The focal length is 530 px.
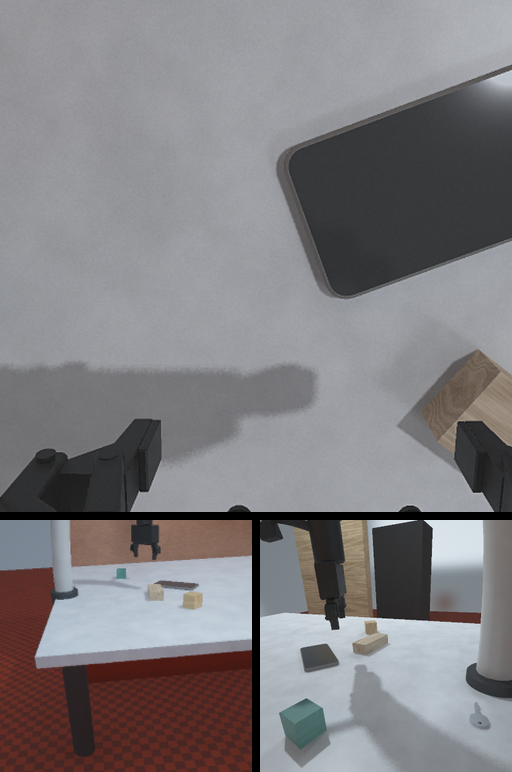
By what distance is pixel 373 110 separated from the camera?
22.9 centimetres

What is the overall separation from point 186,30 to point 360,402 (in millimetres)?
188

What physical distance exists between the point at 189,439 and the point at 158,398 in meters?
0.03

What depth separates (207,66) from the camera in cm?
22.8

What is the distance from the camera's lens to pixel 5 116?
0.771 ft

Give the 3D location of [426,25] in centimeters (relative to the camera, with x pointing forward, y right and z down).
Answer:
(22.1, 7.2, -9.8)

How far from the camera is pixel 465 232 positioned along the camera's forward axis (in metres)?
0.23

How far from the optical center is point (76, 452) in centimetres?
26.8

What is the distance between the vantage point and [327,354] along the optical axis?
0.833 ft

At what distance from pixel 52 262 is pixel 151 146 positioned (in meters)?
0.07

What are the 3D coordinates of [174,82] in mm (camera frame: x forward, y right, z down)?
(230, -34, -74)

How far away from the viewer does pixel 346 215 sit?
0.23 metres

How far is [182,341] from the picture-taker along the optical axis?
25.4cm

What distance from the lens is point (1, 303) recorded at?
25.3 cm

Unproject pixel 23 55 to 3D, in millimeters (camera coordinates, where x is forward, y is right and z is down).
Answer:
(229, -97, -84)
